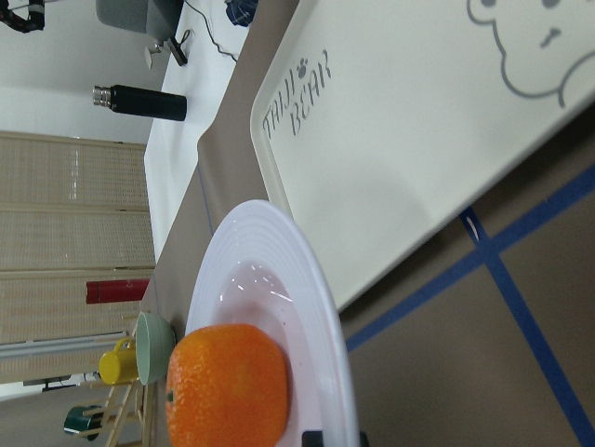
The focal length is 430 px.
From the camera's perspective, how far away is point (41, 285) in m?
1.70

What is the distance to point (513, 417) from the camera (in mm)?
232

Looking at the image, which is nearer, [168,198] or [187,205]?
[187,205]

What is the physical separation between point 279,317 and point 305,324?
6.5cm

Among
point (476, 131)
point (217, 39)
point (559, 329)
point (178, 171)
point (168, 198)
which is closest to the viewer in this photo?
point (559, 329)

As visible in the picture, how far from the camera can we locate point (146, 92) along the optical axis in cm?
113.8

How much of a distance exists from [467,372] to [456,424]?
0.112 feet

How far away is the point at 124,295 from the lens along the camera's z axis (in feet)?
3.96

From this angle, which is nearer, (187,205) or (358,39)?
(358,39)

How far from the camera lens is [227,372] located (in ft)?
0.64

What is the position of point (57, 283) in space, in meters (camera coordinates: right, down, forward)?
(-0.971, 0.247, 1.726)

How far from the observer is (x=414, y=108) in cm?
29.3

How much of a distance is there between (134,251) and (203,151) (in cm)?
144.3

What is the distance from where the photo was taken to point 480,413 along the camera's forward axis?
0.25 metres

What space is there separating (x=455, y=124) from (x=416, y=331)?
0.455 ft

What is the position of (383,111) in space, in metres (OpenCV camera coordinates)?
(0.063, -0.082, 0.320)

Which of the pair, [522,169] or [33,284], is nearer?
[522,169]

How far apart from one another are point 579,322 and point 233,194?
43.9 centimetres

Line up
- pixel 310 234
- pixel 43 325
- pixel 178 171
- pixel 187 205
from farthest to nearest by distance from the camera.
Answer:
pixel 43 325 > pixel 178 171 > pixel 187 205 > pixel 310 234

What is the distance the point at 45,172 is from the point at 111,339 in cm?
114.6

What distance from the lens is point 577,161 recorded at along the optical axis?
0.673ft

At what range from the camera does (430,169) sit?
28.0cm

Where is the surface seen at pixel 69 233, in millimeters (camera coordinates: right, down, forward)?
(-1010, 49, 1892)
